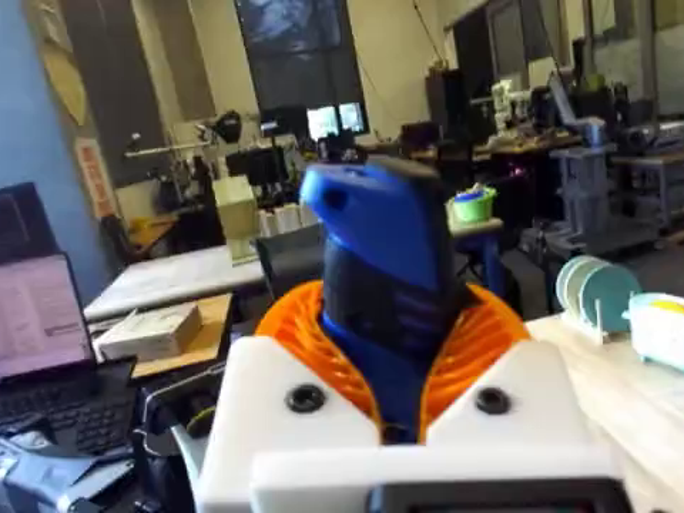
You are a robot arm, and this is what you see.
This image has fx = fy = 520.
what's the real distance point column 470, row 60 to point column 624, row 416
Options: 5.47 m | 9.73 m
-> 5.47 m
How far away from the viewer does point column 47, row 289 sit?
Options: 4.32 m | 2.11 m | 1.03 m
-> 1.03 m
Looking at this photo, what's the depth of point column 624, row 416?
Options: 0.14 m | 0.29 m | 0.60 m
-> 0.60 m
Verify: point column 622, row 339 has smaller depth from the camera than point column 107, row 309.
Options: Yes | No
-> Yes
